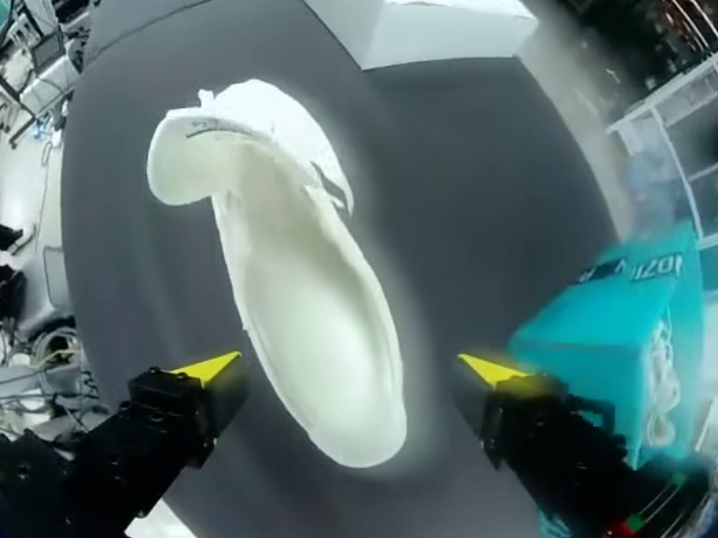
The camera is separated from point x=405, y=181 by 26.4 cm.
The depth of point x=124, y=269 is 20.6 cm.
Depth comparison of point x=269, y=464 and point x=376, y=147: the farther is point x=376, y=147.
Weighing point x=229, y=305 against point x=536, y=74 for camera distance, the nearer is point x=229, y=305.
